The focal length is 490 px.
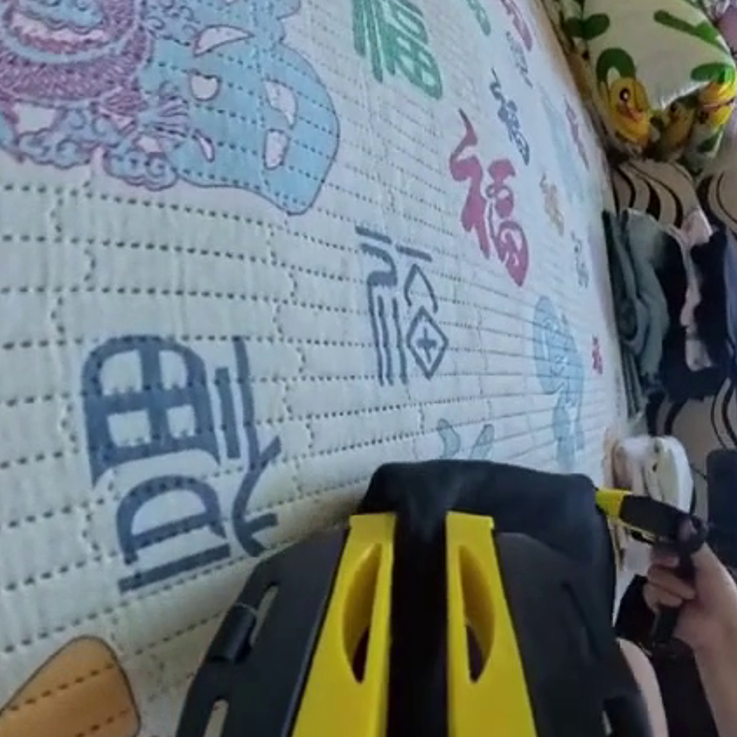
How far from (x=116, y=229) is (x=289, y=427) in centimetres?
9.0

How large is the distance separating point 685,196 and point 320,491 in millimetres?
1310

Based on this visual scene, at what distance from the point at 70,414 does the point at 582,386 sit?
1.677ft

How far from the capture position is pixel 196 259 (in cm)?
16.1

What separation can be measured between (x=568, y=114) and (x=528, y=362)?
661mm

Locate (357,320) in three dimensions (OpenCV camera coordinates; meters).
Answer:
(-0.005, -0.022, 0.223)

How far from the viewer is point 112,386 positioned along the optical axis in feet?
0.431

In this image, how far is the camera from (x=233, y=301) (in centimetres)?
17.0

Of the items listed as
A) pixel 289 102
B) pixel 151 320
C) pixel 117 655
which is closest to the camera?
pixel 117 655

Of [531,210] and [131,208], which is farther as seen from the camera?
[531,210]

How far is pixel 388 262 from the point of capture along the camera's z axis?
0.817 feet

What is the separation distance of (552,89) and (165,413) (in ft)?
2.678

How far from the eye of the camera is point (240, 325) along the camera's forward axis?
17.1 centimetres

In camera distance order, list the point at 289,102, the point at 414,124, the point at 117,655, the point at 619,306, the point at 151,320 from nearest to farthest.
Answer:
1. the point at 117,655
2. the point at 151,320
3. the point at 289,102
4. the point at 414,124
5. the point at 619,306

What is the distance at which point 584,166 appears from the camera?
0.812m

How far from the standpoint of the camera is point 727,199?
1054 millimetres

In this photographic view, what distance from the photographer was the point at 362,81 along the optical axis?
0.260 metres

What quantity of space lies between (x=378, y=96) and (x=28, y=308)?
226 millimetres

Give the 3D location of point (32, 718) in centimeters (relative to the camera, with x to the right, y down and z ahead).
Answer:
(-9.1, 8.2, 8.7)

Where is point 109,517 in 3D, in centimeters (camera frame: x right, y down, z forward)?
(-7.3, 3.7, 12.2)

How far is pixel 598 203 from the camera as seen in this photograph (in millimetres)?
877

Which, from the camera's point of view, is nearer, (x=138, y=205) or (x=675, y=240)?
(x=138, y=205)

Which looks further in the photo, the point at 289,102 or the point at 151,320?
the point at 289,102
